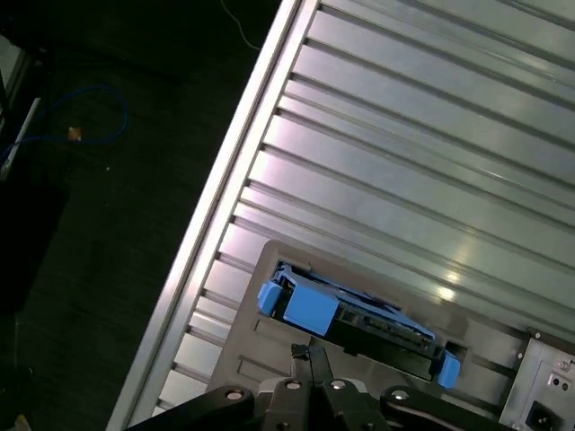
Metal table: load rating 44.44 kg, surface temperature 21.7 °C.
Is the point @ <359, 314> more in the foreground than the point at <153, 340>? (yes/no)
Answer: Yes
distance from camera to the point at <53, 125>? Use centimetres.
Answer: ~117.7 cm
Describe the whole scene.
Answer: A silvery metal table with long parallel grooves fills much of the view, and a grey tray on it holds a black part with blue pieces. A black gripper reaches in from the bottom, and a metal fixture sits at the lower right. To the left of the table is a dark floor with a blue cable on it.
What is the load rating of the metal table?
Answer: 44.44 kg
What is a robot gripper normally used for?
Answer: It is used to grasp, hold and move objects.
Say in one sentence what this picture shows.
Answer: A black and blue device sits in a grey tray on a ribbed metal table, with part of a black gripper at the bottom edge.
